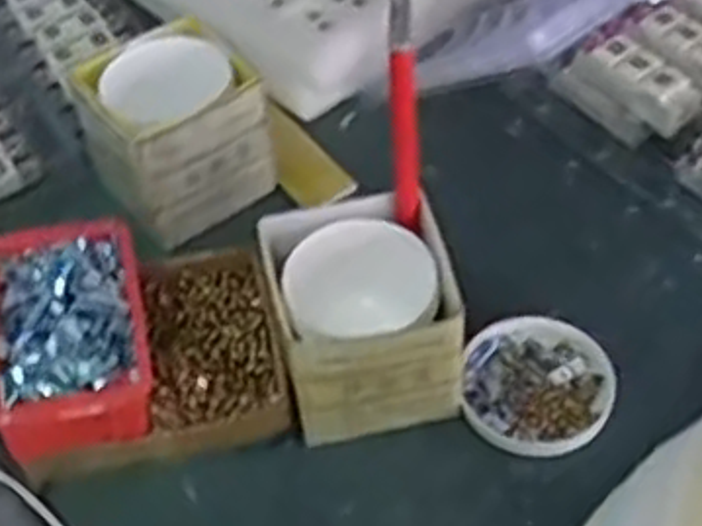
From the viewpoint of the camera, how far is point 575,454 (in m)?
0.72

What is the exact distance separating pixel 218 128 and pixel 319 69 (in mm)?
149

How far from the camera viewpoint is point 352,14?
36.76 inches

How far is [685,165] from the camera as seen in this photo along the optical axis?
2.839 ft

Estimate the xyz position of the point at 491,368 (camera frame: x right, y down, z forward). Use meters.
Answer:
(0.097, 0.072, 0.771)

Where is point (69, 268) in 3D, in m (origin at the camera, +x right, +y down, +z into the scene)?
(-0.185, 0.004, 0.731)

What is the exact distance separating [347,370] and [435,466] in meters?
0.10

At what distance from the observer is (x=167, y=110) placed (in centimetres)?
80.0

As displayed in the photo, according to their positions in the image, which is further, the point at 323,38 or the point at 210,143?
the point at 323,38

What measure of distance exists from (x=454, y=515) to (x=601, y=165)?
309mm

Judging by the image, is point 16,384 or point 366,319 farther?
point 366,319

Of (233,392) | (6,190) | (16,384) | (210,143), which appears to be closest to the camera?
(16,384)

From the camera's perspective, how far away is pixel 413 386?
0.71m

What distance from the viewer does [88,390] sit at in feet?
2.20

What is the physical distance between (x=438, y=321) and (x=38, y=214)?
387 millimetres

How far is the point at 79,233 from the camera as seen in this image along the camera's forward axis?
75.1 cm

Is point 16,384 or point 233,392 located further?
point 233,392

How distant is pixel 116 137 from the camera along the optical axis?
31.78 inches

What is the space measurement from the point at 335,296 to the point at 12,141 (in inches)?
13.75

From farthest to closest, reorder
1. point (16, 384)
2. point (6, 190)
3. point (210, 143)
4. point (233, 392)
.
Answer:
point (6, 190), point (210, 143), point (233, 392), point (16, 384)

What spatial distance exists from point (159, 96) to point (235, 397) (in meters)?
0.23

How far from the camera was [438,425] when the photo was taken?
0.74 m

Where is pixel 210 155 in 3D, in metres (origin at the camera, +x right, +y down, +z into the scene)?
(-0.104, -0.079, 0.821)
